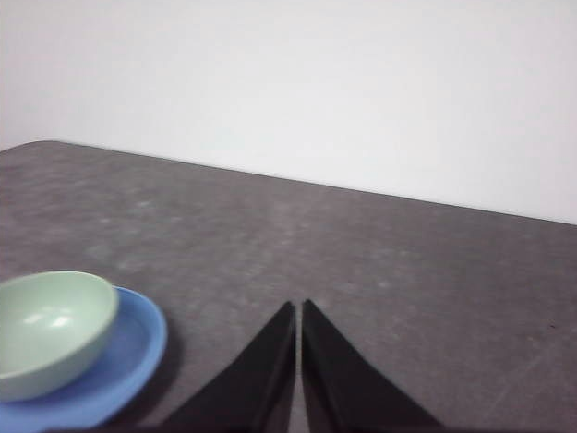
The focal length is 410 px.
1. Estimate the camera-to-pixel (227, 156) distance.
82.5 cm
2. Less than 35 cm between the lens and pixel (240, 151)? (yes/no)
no
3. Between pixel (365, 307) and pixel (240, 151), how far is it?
44.8 cm
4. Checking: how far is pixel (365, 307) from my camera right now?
47.4 cm
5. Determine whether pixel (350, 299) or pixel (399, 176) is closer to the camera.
pixel (350, 299)
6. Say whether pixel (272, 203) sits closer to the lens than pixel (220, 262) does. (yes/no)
no
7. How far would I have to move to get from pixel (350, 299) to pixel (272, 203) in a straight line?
27.1 cm
